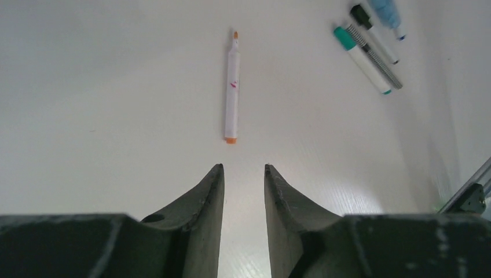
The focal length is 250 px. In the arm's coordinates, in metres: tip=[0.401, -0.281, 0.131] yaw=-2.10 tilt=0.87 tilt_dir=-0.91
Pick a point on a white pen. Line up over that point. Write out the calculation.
White pen: pixel (234, 55)
Where the gripper would land: (200, 148)
Gap right in the picture ~ 0.035 m
Gap up in the picture ~ 0.092 m
Picture right, in the arm's axes = (cos(yaw), sin(yaw)) = (cos(-2.10), sin(-2.10)) = (-0.505, -0.863)
Picture up, in the arm's axes = (-sin(yaw), cos(yaw)) = (0.863, -0.505)
Move = gap right * picture right + gap up * picture up = 0.035 * (-0.505, -0.863) + 0.092 * (0.863, -0.505) = (0.062, -0.077) m
New position = tip + move = (0.401, -0.281) + (0.062, -0.077) = (0.463, -0.358) m
Length of the move = sqrt(0.062**2 + (-0.077)**2) = 0.099 m
Lined up already (within 0.02 m)? 0.099 >= 0.02, so no
